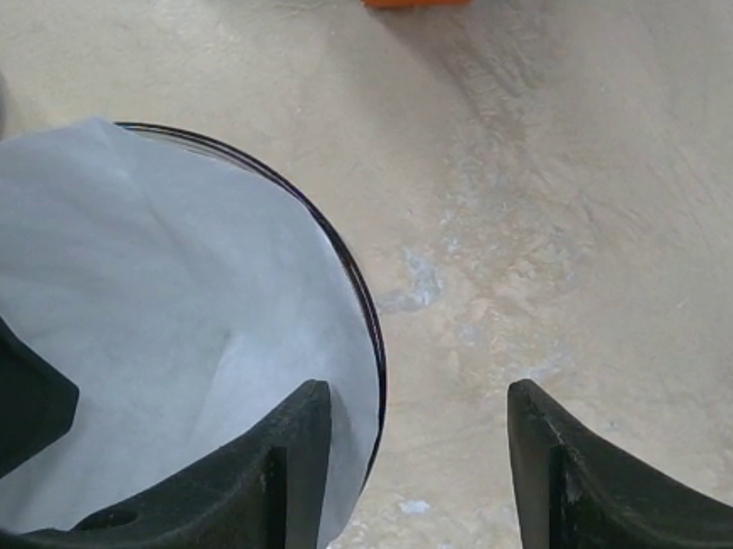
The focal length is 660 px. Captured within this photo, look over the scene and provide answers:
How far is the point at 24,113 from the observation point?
342mm

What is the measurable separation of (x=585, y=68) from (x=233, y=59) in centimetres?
17.7

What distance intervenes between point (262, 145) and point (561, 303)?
176mm

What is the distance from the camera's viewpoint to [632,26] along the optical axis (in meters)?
0.336

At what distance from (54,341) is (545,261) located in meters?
0.251

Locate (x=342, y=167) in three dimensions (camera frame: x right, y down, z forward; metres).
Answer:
(-0.011, -0.054, 0.343)

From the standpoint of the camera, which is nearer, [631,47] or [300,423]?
[300,423]

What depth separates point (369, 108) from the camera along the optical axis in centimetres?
34.0

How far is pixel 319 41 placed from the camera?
338mm

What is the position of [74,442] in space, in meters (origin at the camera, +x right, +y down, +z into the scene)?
(-0.071, 0.041, 0.165)

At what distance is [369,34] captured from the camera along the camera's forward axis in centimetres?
33.7

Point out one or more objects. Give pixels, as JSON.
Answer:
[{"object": "glass dripper", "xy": [366, 330]}]

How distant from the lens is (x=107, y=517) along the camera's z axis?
76 mm

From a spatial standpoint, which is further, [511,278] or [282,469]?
[511,278]

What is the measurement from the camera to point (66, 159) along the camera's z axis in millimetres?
140

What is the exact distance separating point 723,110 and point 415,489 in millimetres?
261

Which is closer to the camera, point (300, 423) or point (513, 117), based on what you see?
point (300, 423)

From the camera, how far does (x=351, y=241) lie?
1.133 ft
